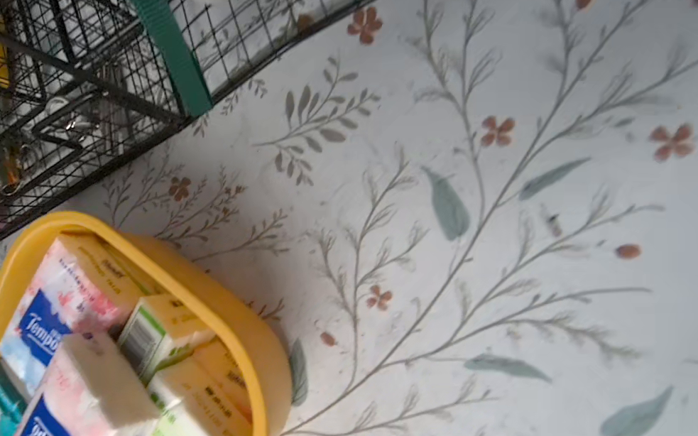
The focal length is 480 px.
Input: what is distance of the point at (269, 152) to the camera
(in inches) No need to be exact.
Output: 10 inches
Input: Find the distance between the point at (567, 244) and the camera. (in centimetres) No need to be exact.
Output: 23 centimetres
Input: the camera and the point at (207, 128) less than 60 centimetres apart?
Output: yep
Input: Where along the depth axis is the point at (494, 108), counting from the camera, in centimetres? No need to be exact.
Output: 24 centimetres
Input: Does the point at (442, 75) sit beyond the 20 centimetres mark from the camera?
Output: yep
